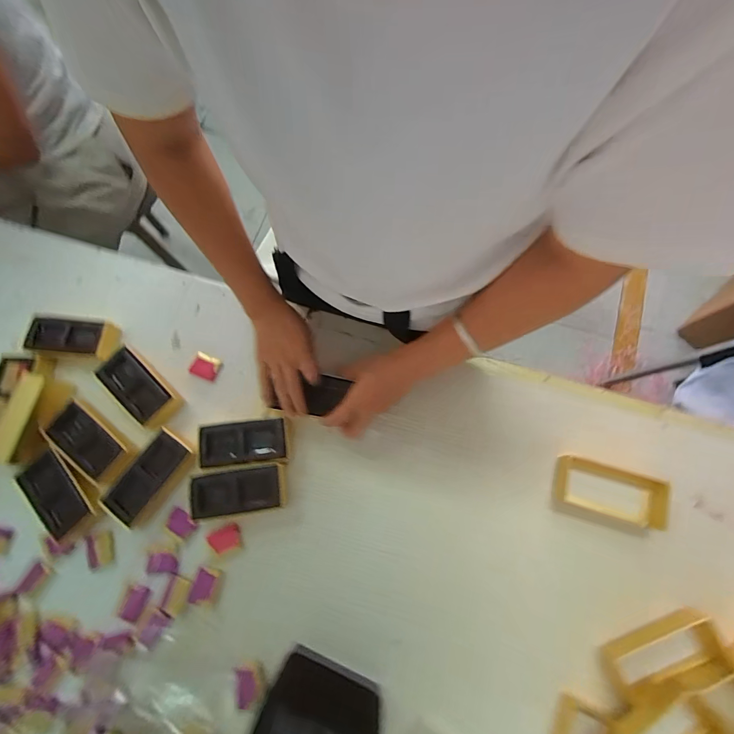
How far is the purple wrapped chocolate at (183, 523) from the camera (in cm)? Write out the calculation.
Edges: (169, 513), (193, 533)
Physical size ≈ 3.8 cm
Apparent size = √((193 - 169)² + (533 - 513)²) = 31 px
Focal length ≈ 360 px
Distance from the camera = focal length · physical size / apparent size = 360 · 3.8 / 31 = 44.1 cm
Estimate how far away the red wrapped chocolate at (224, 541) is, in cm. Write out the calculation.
Edges: (209, 546), (241, 531)
Physical size ≈ 4.4 cm
Apparent size = √((241 - 209)² + (546 - 531)²) = 35 px
Distance from the camera = focal length · physical size / apparent size = 360 · 4.4 / 35 = 45.3 cm
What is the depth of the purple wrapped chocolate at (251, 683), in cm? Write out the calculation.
Edges: (249, 663), (251, 710)
Physical size ≈ 5.2 cm
Apparent size = √((251 - 249)² + (710 - 663)²) = 47 px
Distance from the camera = focal length · physical size / apparent size = 360 · 5.2 / 47 = 39.8 cm
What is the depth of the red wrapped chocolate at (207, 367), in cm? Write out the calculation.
Edges: (192, 361), (219, 374)
Physical size ≈ 4.2 cm
Apparent size = √((219 - 192)² + (374 - 361)²) = 30 px
Distance from the camera = focal length · physical size / apparent size = 360 · 4.2 / 30 = 50.4 cm
